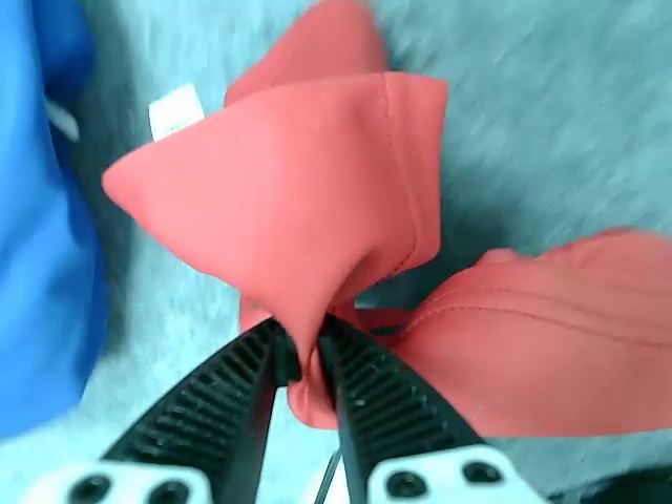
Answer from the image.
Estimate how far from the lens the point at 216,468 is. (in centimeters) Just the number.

8

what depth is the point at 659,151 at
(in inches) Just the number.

9

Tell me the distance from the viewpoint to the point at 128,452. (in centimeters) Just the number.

8

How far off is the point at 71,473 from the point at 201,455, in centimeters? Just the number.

2

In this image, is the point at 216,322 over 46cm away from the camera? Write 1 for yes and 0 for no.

0

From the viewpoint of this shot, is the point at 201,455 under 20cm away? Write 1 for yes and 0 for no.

1

